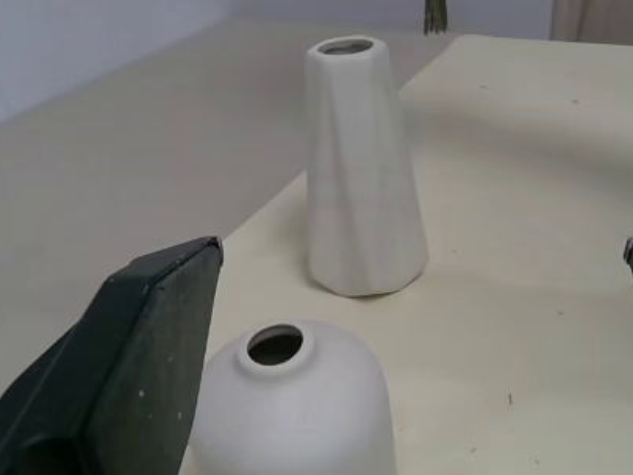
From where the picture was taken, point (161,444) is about 3 inches away.
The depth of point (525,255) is 15 inches.
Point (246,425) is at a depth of 8 inches.
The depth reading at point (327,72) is 12 inches.
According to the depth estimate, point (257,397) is 8 inches from the camera.
